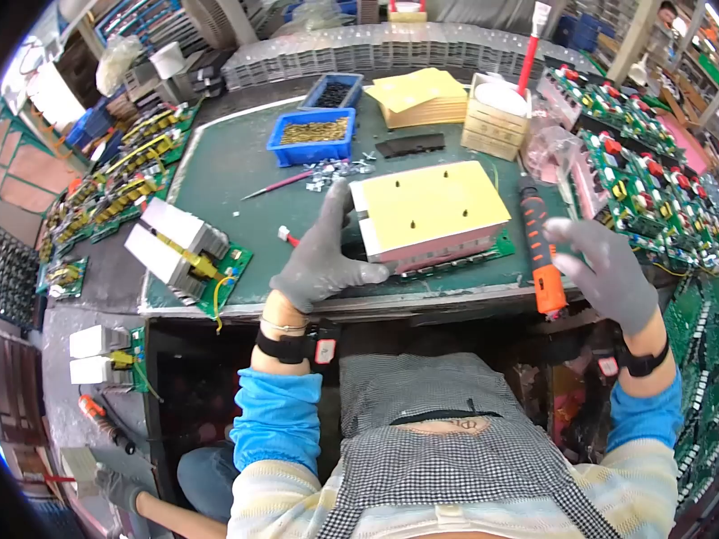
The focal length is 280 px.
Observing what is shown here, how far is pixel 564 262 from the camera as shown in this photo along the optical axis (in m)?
0.22

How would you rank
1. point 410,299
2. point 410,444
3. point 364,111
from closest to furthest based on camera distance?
1. point 410,444
2. point 410,299
3. point 364,111

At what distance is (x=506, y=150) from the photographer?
404mm

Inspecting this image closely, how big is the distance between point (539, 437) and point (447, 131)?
1.709ft

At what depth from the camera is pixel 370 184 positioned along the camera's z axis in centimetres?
32.4

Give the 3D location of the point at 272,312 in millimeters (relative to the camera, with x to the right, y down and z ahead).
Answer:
(-104, 51, 316)

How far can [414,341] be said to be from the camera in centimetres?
58.7

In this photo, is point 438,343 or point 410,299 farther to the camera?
point 438,343

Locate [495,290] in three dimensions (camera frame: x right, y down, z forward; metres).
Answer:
(0.188, 0.030, 0.349)

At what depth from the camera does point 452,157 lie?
440mm

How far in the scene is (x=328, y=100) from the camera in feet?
1.66

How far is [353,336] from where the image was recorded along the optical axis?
607 mm

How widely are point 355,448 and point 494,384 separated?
0.32 meters

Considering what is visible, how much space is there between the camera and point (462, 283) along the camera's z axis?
1.178 feet

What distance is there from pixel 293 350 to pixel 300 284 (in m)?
0.08

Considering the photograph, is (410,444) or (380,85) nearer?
(410,444)

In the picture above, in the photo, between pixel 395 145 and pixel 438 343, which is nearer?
pixel 395 145

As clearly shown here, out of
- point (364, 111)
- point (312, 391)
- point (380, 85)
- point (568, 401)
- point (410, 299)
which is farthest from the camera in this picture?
point (568, 401)

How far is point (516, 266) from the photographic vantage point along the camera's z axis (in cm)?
35.7

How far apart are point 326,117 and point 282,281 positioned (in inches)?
13.31

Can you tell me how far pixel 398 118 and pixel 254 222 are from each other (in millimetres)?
322

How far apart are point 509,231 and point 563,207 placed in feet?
0.46

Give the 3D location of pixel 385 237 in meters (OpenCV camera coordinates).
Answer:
(0.028, -0.034, 0.295)
